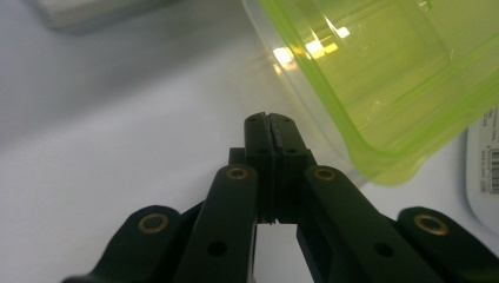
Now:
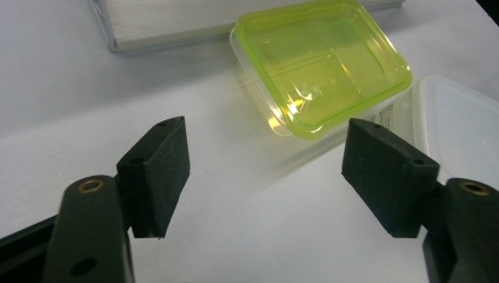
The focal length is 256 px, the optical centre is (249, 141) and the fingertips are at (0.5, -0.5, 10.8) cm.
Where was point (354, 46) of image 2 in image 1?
out of view
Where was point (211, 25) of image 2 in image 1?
out of view
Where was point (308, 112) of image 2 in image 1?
[380, 123]
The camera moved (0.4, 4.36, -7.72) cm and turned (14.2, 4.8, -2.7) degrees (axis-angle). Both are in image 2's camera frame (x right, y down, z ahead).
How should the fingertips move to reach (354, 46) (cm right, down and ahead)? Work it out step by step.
Match in image 1: out of view, so can't triangulate
Depth by eye ≈ 24.2 cm
Right of the camera = (x − centre x) × depth / focal length = (354 − 249) × 24.2 / 256 = 9.9 cm
Down from the camera = (y − centre y) × depth / focal length = (46 − 141) × 24.2 / 256 = -9.0 cm
From the fingertips = (right, down, depth) − fingertips = (9.9, -9.0, 24.2) − (0.5, -0.5, 10.8) = (9.4, -8.5, 13.4) cm
Would the fingertips close on that exact spot? no
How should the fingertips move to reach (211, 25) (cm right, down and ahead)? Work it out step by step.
Match in image 1: out of view, so can't triangulate
Depth by eye ≈ 23.1 cm
Right of the camera = (x − centre x) × depth / focal length = (211 − 249) × 23.1 / 256 = -3.4 cm
Down from the camera = (y − centre y) × depth / focal length = (25 − 141) × 23.1 / 256 = -10.5 cm
From the fingertips = (right, down, depth) − fingertips = (-3.4, -10.5, 23.1) − (0.5, -0.5, 10.8) = (-3.9, -10.0, 12.3) cm
Would the fingertips close on that exact spot? no
